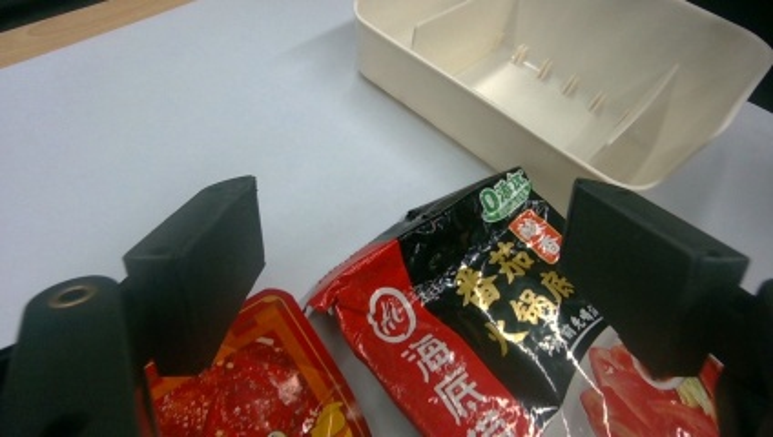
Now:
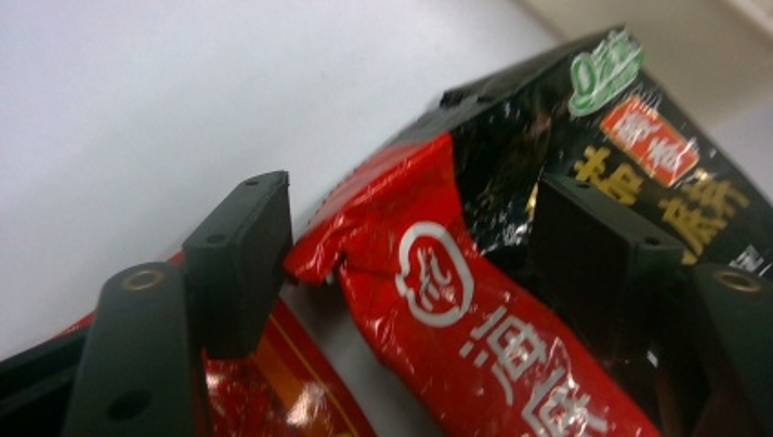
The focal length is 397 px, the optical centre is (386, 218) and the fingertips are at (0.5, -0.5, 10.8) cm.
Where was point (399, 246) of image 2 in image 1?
[370, 298]
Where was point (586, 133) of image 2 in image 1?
[497, 233]
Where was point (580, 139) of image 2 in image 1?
[493, 236]
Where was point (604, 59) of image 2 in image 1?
[503, 189]
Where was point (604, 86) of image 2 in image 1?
[505, 204]
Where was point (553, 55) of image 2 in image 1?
[470, 189]
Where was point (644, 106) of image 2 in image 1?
[536, 214]
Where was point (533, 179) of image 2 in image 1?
[458, 262]
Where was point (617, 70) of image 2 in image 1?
[514, 194]
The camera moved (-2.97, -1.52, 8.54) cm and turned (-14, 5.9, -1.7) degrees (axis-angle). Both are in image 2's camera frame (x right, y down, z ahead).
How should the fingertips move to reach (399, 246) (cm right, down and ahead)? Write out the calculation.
In image 1: (370, 298)
Lens distortion: small
Corrected for the turn = (370, 298) rotated by (14, -5.9, 1.7) degrees = (328, 199)
Shift in x = 328 - 399 = -71 px
Pixels from centre = 328 - 386 = -58 px
Depth = (focal length * move right - pixels from centre * move ahead) / shift = (397 * (-2.97) - (-58) * 8.54) / (-71) = (-1179.09 - (-495.32)) / (-71) = -683.77 / (-71) = 9.6 cm
Right of the camera = (x - centre x) * depth / focal length = (399 - 386) * 9.6 / 397 = 0.3 cm
Down from the camera = (y - centre y) * depth / focal length = (246 - 218) * 9.6 / 397 = 0.7 cm
From the fingertips = (right, down, depth) - fingertips = (0.3, 0.7, 9.6) - (0.5, -0.5, 10.8) = (-0.2, 1.2, -1.2) cm
Would the fingertips close on that exact spot? yes
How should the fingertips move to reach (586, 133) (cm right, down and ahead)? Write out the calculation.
In image 1: (497, 233)
Lens distortion: small
Corrected for the turn = (497, 233) rotated by (14, -5.9, 1.7) degrees = (457, 138)
Shift in x = 457 - 586 = -129 px
Pixels from centre = 457 - 386 = 71 px
Depth = (focal length * move right - pixels from centre * move ahead) / shift = (397 * (-2.97) - 71 * 8.54) / (-129) = (-1179.09 - 606.34) / (-129) = -1785.43 / (-129) = 13.8 cm
Right of the camera = (x - centre x) * depth / focal length = (586 - 386) * 13.8 / 397 = 7.0 cm
Down from the camera = (y - centre y) * depth / focal length = (133 - 218) * 13.8 / 397 = -3.0 cm
From the fingertips = (right, down, depth) - fingertips = (7.0, -3.0, 13.8) - (0.5, -0.5, 10.8) = (6.5, -2.5, 3.0) cm
Would the fingertips close on that exact spot? no
